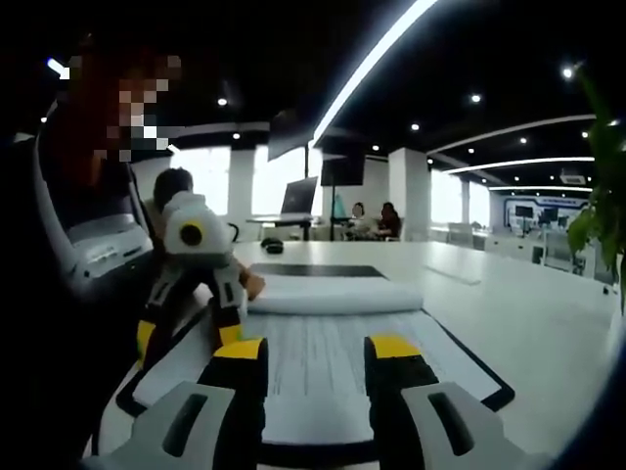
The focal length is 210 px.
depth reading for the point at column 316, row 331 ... 24 cm
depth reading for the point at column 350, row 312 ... 28 cm
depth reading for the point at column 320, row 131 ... 371 cm
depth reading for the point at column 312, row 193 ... 113 cm
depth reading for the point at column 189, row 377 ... 13 cm
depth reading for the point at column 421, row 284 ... 41 cm
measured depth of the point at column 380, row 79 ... 228 cm
